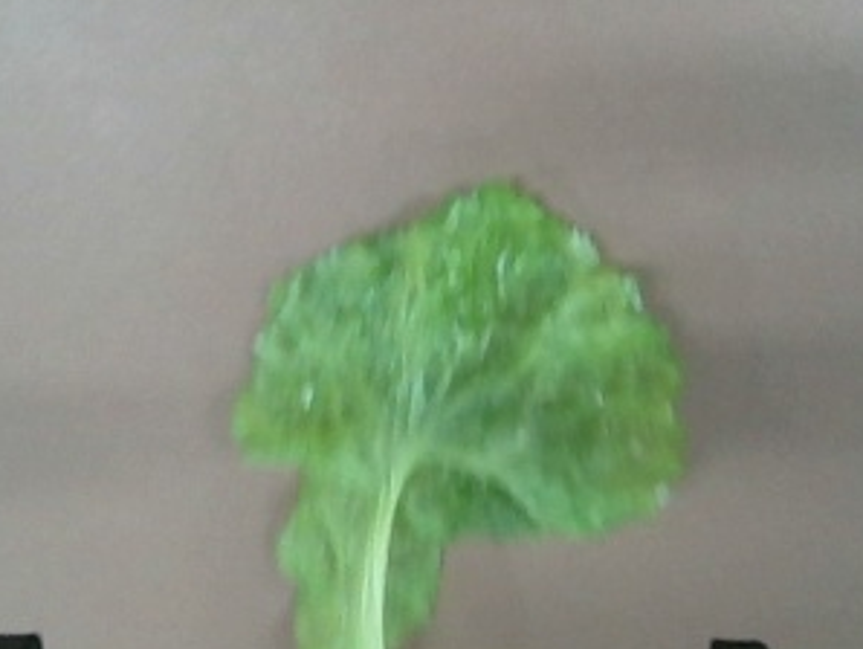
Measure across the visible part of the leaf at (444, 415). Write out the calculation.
Physical size ≈ 13.8 cm
Endpoints: (282, 563), (608, 267)
Size in pixels = √((608 − 282)² + (563 − 267)²) = 440 px
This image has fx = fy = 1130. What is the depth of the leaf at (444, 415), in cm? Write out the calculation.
Depth = focal length × physical size / size in pixels = 1130 × 13.8 / 440 = 35.4 cm
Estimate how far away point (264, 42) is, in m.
0.324
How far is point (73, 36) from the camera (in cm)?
32.4
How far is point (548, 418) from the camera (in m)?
0.325
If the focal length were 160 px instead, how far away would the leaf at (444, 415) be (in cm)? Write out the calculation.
Depth = focal length × physical size / size in pixels = 160 × 13.8 / 440 = 5.0 cm
